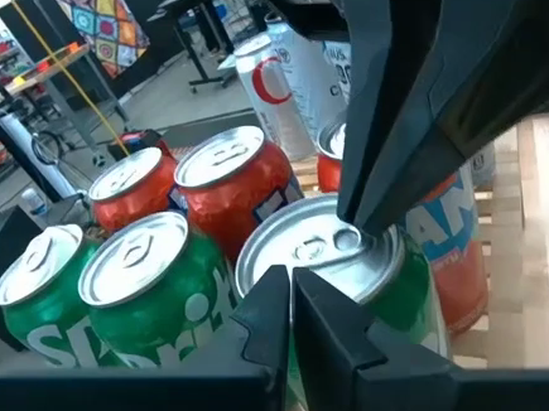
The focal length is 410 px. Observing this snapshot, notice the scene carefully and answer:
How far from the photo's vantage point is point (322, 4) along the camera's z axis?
192 millimetres

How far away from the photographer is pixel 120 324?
0.155m

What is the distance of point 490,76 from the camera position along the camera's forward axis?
113mm

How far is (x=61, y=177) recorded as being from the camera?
3079mm

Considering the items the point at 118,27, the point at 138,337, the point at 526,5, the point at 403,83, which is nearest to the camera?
the point at 526,5

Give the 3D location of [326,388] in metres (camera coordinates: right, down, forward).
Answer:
(0.009, 0.033, 0.073)

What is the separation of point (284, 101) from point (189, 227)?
0.241m

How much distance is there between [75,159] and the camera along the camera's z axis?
3.627 m

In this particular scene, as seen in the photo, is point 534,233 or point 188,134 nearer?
point 534,233

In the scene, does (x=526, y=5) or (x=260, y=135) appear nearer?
(x=526, y=5)

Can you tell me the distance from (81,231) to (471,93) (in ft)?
0.631

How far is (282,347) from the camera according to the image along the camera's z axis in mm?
63

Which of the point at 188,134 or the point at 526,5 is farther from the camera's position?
the point at 188,134

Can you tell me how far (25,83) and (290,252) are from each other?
3928 millimetres

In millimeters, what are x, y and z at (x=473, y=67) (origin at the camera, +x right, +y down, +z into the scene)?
(48, -34, 102)

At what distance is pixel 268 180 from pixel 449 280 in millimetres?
97

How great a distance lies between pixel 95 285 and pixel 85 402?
14.6cm

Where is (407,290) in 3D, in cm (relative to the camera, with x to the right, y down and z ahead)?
(3.7, 2.4, 11.5)

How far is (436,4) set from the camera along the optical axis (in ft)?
0.411

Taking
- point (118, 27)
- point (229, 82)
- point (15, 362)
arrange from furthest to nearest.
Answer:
1. point (118, 27)
2. point (229, 82)
3. point (15, 362)

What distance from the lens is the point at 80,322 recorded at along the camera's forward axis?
0.194 metres

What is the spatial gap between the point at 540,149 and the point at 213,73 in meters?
4.032

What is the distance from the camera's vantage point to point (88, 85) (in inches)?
156.86
